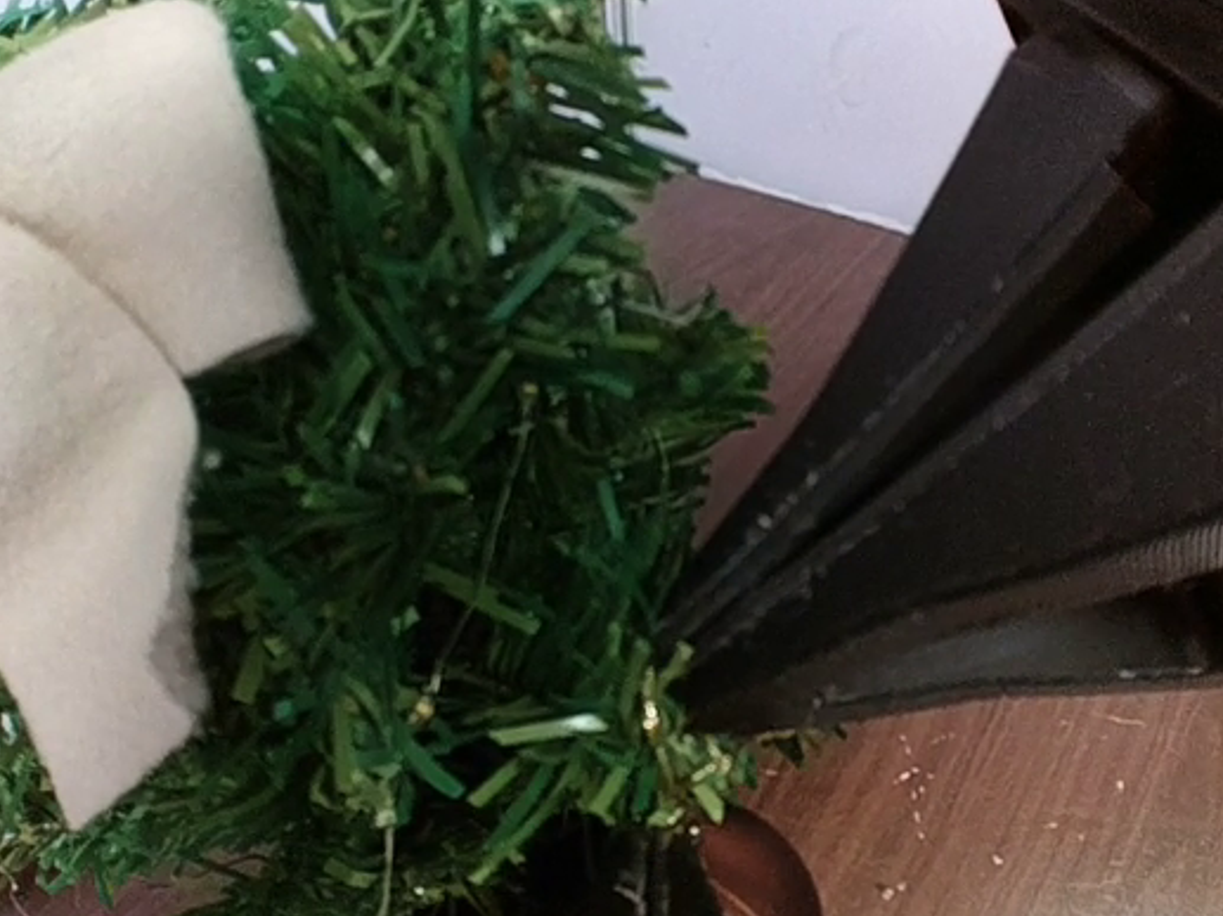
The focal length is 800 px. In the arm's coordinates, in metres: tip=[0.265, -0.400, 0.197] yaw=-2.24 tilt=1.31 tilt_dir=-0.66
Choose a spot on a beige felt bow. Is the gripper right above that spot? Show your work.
Beige felt bow: pixel (74, 230)
Spot straight below the gripper: (652, 869)
Gap right in the picture ~ -0.055 m
Gap up in the picture ~ 0.024 m
Picture right, in the arm's axes = (cos(yaw), sin(yaw)) = (cos(-2.24), sin(-2.24)) = (-0.620, -0.784)
Picture up, in the arm's axes = (-sin(yaw), cos(yaw)) = (0.784, -0.620)
Move = gap right * picture right + gap up * picture up = -0.055 * (-0.620, -0.784) + 0.024 * (0.784, -0.620) = (0.053, 0.028) m
Goal = tip + move = (0.265, -0.400) + (0.053, 0.028) = (0.318, -0.372) m
Distance to move = sqrt(0.053**2 + 0.028**2) = 0.060 m
Lined up (within 0.02 m)? 0.060 >= 0.02, so no
